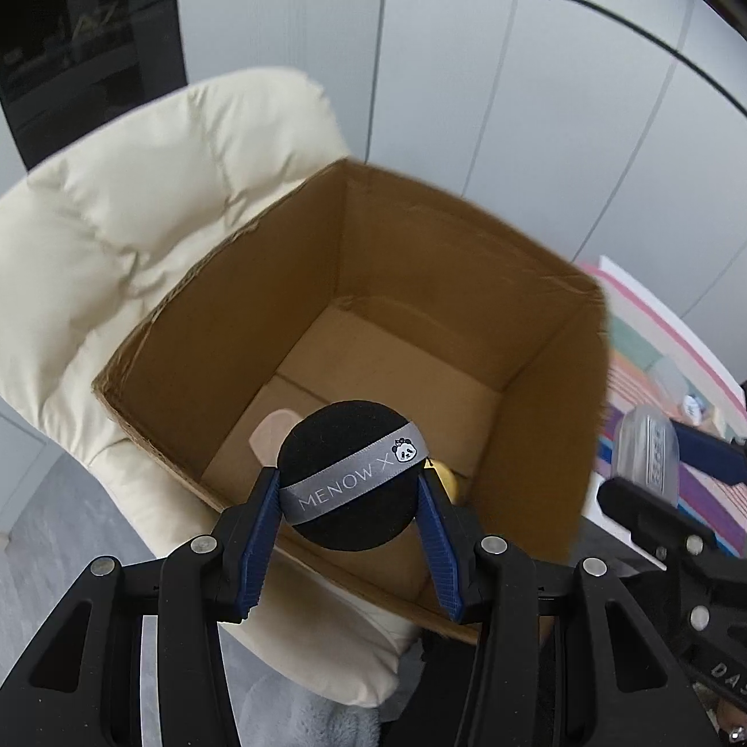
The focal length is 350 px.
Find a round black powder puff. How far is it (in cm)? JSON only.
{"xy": [348, 448], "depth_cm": 11.6}
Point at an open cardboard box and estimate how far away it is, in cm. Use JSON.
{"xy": [464, 242], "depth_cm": 30.1}
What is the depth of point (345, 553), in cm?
32.9
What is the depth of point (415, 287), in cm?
38.3
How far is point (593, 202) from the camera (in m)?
0.794
